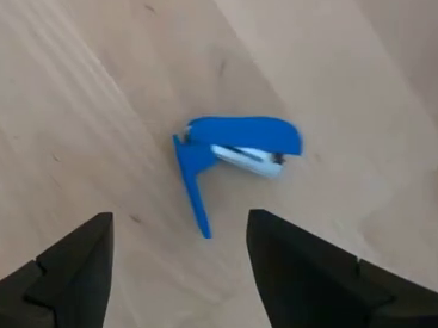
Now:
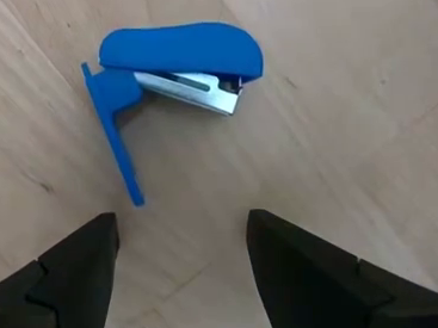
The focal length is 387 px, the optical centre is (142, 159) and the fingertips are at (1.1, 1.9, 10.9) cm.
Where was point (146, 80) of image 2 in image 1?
[219, 151]
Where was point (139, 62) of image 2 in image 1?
[218, 140]
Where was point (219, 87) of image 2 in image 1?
[269, 159]
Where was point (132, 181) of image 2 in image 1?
[203, 221]
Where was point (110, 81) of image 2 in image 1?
[193, 150]
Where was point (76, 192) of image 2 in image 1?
[158, 225]
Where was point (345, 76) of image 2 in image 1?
[357, 156]
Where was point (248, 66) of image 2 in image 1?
[292, 148]
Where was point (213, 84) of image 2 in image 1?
[265, 157]
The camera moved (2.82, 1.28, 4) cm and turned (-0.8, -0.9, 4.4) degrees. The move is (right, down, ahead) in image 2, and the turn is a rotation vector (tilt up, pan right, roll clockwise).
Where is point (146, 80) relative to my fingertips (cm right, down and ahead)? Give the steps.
In image 1: (219, 151)
Lens distortion: small
With the camera's turn undone = (219, 151) rotated by (0.8, 0.9, -4.4) degrees = (224, 139)
Parallax in x = 224 - 146 = 78 px
Pixels from centre = 224 - 142 = 82 px
Depth = (focal length * move right - pixels from centre * move ahead) / parallax = (387 * 2.82 - 82 * 4) / 78 = (1091.34 - 328) / 78 = 763.34 / 78 = 9.8 cm
Right of the camera = (x - centre x) * depth / focal length = (146 - 142) * 9.8 / 387 = 0.1 cm
Down from the camera = (y - centre y) * depth / focal length = (80 - 159) * 9.8 / 387 = -2.0 cm
From the fingertips = (right, down, depth) - fingertips = (0.1, -2.0, 9.8) - (1.1, 1.9, 10.9) = (-1.0, -3.9, -1.1) cm
If I closed now, would that point be between the fingertips? no
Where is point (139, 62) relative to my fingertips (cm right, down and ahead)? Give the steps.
In image 1: (218, 140)
Lens distortion: small
With the camera's turn undone = (218, 140) rotated by (0.8, 0.9, -4.4) degrees = (222, 128)
Parallax in x = 222 - 139 = 83 px
Pixels from centre = 222 - 142 = 80 px
Depth = (focal length * move right - pixels from centre * move ahead) / parallax = (387 * 2.82 - 80 * 4) / 83 = (1091.34 - 320) / 83 = 771.34 / 83 = 9.3 cm
Right of the camera = (x - centre x) * depth / focal length = (139 - 142) * 9.3 / 387 = -0.1 cm
Down from the camera = (y - centre y) * depth / focal length = (62 - 159) * 9.3 / 387 = -2.3 cm
From the fingertips = (right, down, depth) - fingertips = (-0.1, -2.3, 9.3) - (1.1, 1.9, 10.9) = (-1.2, -4.2, -1.6) cm
If I closed now, would that point be between the fingertips? no
